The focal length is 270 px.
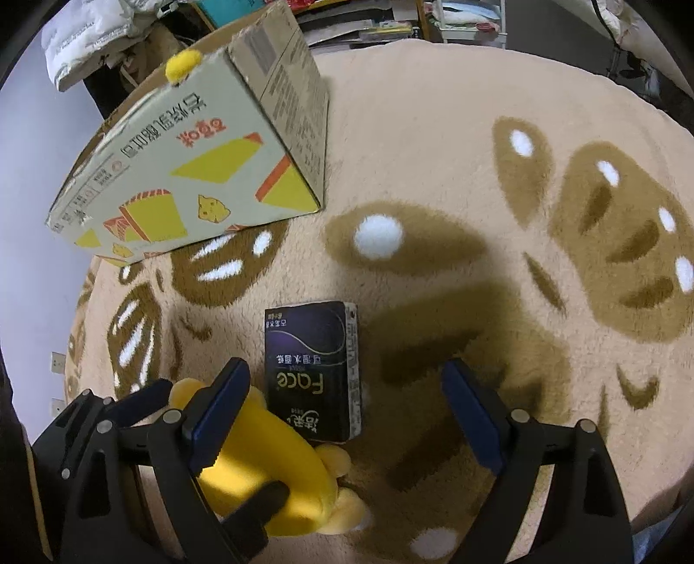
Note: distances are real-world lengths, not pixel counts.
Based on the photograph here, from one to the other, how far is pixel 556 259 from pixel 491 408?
0.096 meters

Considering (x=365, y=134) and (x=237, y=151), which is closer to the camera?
(x=237, y=151)

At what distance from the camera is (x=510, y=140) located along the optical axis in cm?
14.0

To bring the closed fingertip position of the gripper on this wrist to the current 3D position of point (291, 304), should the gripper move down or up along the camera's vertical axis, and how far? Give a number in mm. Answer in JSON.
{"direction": "up", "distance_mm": 27}

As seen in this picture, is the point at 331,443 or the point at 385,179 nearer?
the point at 331,443

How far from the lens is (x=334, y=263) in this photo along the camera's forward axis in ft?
0.489

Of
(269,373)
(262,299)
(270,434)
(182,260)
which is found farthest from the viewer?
(182,260)

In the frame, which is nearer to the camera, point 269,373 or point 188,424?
point 188,424

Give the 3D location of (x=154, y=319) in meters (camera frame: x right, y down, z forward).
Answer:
(-0.162, 0.026, 0.184)

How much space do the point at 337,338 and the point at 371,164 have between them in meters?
0.116

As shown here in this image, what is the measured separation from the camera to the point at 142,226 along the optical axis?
14.9cm

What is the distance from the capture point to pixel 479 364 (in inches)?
4.44

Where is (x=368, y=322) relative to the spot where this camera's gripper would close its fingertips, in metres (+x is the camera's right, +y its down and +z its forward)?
(0.010, -0.019, 0.005)

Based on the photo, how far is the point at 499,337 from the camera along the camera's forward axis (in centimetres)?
11.3

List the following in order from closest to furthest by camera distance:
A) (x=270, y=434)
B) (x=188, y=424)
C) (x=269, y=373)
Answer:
(x=188, y=424) → (x=270, y=434) → (x=269, y=373)

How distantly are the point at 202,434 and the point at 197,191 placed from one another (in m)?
0.123

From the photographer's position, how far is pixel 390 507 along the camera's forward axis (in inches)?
4.04

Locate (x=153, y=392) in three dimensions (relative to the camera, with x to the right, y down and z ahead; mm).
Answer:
(-110, 60, 116)

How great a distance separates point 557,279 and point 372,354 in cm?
10.8

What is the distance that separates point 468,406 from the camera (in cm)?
8.2

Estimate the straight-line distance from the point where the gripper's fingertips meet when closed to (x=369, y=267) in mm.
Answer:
51

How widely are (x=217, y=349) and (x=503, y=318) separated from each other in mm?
168

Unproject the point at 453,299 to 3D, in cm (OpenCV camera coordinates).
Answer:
(5.3, 0.6, 12.5)

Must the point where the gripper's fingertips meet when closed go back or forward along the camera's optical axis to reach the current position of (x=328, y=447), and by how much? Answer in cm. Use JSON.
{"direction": "back", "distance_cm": 2.1}

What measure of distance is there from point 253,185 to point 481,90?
0.682ft

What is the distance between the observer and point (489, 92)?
16.0 centimetres

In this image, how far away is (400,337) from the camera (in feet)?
0.420
